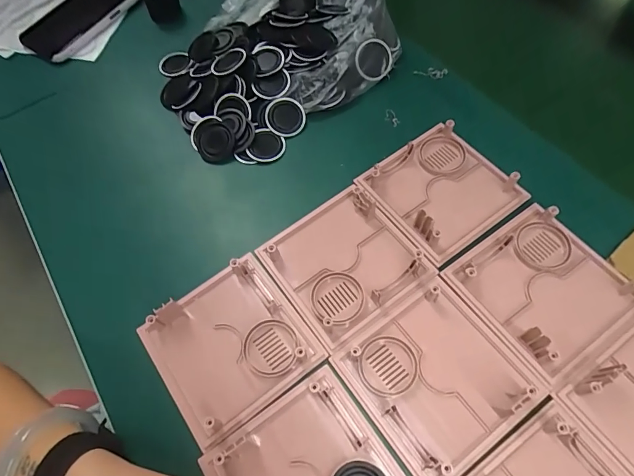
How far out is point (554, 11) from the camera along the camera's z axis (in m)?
0.966

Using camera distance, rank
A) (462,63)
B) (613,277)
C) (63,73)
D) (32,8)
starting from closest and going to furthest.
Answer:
1. (613,277)
2. (63,73)
3. (32,8)
4. (462,63)

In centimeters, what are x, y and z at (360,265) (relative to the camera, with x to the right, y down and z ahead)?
(3.5, 2.2, 32.9)

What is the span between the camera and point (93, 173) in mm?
578

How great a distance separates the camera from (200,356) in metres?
0.306

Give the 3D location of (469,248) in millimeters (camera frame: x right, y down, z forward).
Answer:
(124, 8, 330)

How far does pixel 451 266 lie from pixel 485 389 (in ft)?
0.302

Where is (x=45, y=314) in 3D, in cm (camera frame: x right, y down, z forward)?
(-108.7, 30.6, 160.3)

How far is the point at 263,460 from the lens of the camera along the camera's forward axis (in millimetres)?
269

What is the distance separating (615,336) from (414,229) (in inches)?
6.27

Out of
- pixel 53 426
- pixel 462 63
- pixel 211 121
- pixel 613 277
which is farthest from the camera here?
pixel 462 63

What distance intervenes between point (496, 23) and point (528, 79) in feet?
0.918

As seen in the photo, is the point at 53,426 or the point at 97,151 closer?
the point at 53,426

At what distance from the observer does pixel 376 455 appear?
0.266 m

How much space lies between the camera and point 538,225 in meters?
0.330

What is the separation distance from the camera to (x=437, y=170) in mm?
363

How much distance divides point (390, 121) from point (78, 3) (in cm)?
44.8

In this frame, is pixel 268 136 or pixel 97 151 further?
pixel 97 151

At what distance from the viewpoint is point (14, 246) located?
1471 mm

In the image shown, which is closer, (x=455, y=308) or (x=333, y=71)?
(x=455, y=308)

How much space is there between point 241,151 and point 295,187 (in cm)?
6.9

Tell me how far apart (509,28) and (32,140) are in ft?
3.347

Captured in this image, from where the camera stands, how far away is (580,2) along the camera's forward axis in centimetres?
94.1
